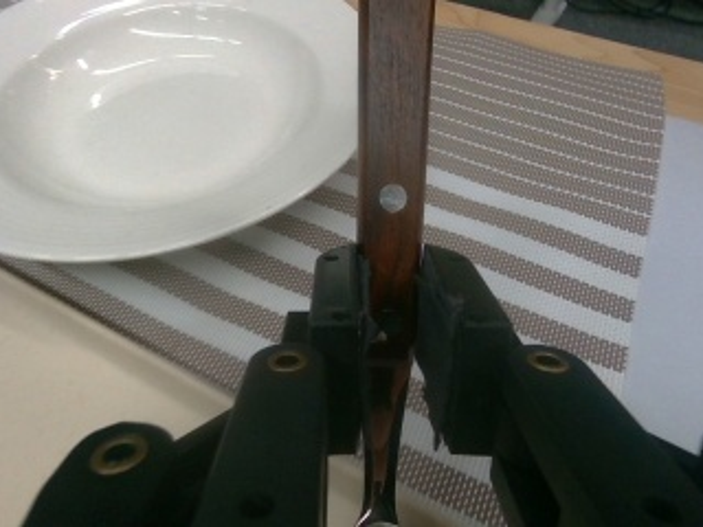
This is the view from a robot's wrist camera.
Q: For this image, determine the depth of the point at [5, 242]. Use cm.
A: 16.1
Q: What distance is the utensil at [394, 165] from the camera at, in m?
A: 0.082
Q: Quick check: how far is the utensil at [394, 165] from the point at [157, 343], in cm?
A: 13.2
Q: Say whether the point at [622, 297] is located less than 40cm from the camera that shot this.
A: yes
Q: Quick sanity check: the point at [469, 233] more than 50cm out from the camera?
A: no
